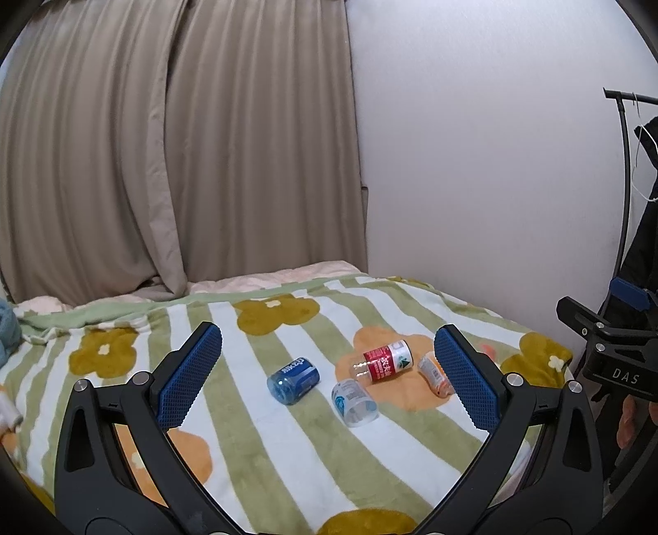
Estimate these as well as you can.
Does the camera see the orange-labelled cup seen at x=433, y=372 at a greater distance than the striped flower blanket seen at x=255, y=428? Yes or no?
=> Yes
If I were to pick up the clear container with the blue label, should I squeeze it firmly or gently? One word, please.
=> Gently
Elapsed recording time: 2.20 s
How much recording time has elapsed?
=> 2.20 s
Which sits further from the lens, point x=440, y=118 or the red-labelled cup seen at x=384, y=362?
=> point x=440, y=118
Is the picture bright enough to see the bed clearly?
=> Yes, it's clearly lit
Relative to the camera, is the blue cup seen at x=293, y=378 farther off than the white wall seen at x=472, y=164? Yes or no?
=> No
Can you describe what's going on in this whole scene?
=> Several small clear containers, some with blue or red labels, lie on a bed covered by a green and white striped blanket with large flowers. Closed beige curtains and a plain pale wall are behind the bed. Black gripper jaws with blue textured pads reach in from the bottom, and another black device is at the right.
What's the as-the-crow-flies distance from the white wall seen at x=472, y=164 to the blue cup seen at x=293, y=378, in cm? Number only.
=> 75.2
